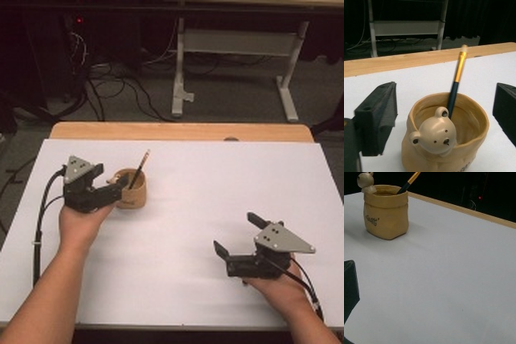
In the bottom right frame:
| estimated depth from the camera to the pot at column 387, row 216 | 28.7 cm. |
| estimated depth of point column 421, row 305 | 19.5 cm. |
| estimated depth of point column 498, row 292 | 22.0 cm. |
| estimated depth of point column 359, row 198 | 49.4 cm. |
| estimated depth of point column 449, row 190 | 144.9 cm. |
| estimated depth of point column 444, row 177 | 134.9 cm. |
